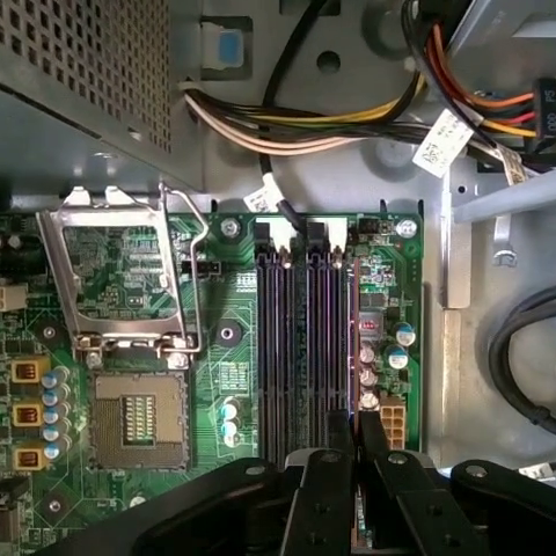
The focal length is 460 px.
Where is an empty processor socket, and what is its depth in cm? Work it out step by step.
Location: (138, 423)
Opposite edges: (90, 421), (187, 421)
Span in the image = 187 - 90 = 97 px
True span ≈ 4.1 cm
Depth = focal length · true span / span in the image = 460 · 4.1 / 97 = 19.4 cm
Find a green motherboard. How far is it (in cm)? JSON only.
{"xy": [231, 349], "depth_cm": 19.1}
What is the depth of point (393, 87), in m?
0.193
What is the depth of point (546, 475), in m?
0.191
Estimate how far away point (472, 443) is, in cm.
20.7
